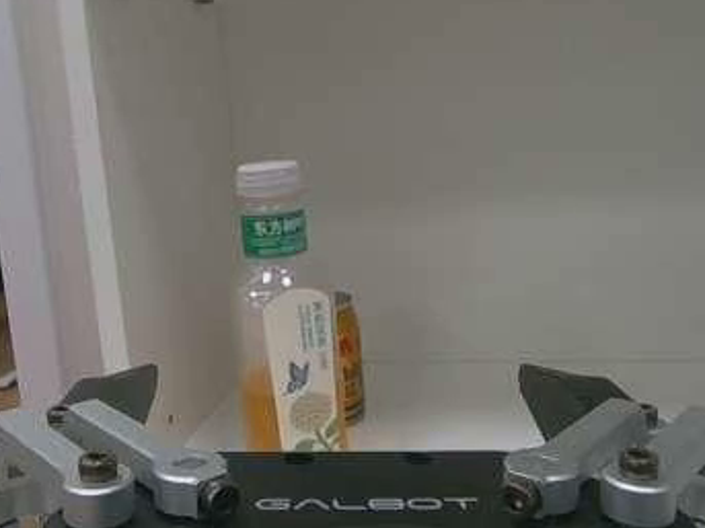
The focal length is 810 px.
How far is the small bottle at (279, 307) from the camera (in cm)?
50.0
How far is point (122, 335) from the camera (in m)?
0.51
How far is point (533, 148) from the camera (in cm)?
66.2
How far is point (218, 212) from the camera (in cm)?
68.2
